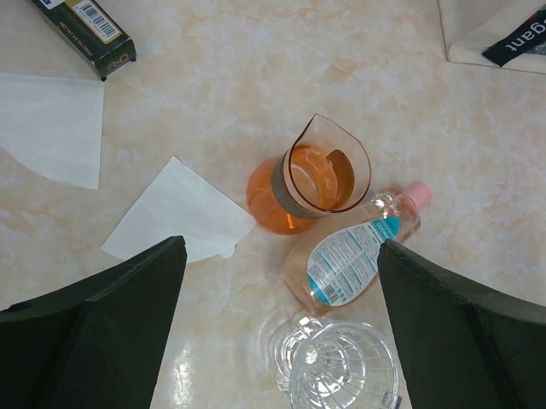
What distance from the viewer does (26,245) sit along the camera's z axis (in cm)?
30.8

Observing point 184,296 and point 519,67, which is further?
point 519,67

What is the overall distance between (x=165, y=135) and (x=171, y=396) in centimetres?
26.6

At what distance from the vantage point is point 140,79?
36.1 cm

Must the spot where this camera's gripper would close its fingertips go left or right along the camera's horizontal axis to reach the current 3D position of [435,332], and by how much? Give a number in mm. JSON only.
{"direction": "right", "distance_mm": 43}

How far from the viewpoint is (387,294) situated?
0.134m

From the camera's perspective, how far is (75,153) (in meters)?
0.331

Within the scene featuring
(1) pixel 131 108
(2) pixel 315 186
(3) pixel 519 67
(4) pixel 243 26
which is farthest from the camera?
(3) pixel 519 67

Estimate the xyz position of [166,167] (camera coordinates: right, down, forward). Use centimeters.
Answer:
(-11.8, -4.0, 35.5)

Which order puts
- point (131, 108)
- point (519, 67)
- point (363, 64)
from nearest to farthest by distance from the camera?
point (131, 108), point (363, 64), point (519, 67)

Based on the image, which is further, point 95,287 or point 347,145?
point 347,145

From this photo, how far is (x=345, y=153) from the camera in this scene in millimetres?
293

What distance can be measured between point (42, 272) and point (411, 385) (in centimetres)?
33.1

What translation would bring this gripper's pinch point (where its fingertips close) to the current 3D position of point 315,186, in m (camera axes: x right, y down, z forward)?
(0.034, -0.037, 0.162)

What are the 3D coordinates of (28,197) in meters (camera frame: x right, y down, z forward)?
(-0.237, -0.007, 0.314)

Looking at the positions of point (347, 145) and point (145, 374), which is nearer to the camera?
point (145, 374)

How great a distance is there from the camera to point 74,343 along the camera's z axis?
7.2 cm

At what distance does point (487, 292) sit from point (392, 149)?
37.8cm

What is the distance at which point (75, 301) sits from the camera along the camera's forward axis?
0.257 ft

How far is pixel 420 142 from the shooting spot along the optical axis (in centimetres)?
45.4

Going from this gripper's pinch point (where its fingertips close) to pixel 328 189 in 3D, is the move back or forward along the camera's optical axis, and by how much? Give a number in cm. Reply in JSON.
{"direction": "forward", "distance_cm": 16.0}

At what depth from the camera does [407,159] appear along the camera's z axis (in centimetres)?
44.4

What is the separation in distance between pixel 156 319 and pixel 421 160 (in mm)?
421

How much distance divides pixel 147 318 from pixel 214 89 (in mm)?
325

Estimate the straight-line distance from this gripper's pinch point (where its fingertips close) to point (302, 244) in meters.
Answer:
0.207

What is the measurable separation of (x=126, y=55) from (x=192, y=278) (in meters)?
0.241

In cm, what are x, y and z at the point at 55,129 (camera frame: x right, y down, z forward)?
(-22.1, -7.5, 32.9)
